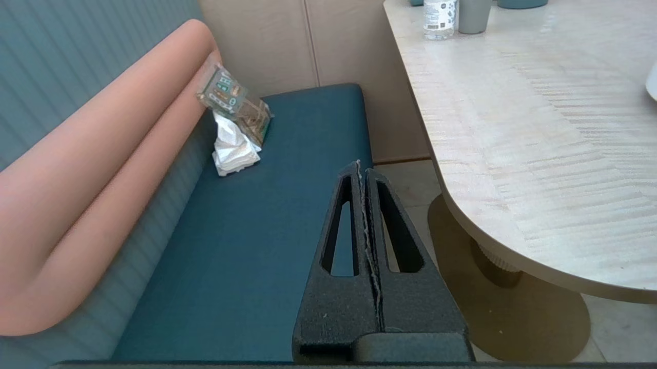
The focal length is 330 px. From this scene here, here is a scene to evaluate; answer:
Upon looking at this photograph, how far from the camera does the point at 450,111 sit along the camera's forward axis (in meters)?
0.52

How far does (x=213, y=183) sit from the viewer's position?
97.1 centimetres

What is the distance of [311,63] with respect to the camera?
1.37m

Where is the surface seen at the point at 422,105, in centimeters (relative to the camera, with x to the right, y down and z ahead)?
(15.1, -13.8, 54.9)

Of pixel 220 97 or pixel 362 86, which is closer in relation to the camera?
pixel 220 97

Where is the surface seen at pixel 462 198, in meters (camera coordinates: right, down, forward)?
(0.149, 0.010, 0.375)

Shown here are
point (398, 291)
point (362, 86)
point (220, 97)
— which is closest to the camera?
point (398, 291)

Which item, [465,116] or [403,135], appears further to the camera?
[403,135]

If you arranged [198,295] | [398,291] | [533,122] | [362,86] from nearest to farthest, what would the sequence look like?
[398,291], [533,122], [198,295], [362,86]

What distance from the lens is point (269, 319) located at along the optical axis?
613 mm

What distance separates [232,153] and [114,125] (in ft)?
1.22

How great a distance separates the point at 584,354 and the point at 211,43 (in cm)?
142.5

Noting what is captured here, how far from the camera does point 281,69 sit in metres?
1.39

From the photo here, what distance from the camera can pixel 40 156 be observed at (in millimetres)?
508

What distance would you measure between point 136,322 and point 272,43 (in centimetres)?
107.8

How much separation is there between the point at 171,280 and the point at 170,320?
0.10m

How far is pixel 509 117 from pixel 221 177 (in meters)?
0.77

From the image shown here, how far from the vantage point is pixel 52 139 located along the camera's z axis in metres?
0.53

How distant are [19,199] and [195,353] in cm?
36.1

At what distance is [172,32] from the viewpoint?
0.95 meters

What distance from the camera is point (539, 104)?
0.51 metres

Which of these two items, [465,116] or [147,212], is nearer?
[465,116]

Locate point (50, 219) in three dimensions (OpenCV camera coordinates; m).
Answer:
(-0.421, 0.044, 0.496)
